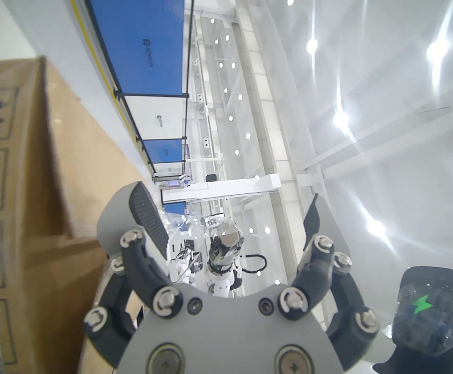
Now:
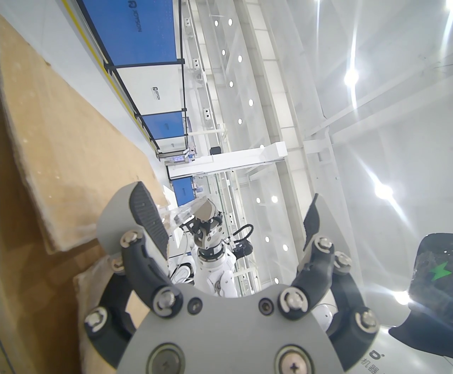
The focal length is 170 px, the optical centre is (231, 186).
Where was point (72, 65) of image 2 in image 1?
[84, 89]
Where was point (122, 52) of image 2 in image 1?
[133, 82]
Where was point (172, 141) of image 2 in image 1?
[170, 165]
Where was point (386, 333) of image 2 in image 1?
[371, 369]
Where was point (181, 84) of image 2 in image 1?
[184, 115]
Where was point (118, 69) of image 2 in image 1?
[126, 97]
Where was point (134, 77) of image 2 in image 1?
[140, 104]
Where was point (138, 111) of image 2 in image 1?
[140, 135]
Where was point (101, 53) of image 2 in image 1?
[112, 81]
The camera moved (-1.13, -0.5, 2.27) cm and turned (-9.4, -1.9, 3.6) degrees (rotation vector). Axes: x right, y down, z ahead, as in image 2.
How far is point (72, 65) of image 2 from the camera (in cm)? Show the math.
Match in image 1: (84, 89)
Lens distortion: too large to triangulate
Depth ≈ 150.7 cm
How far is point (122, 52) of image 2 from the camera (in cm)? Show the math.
Match in image 1: (133, 82)
Lens distortion: too large to triangulate
Depth ≈ 218.1 cm
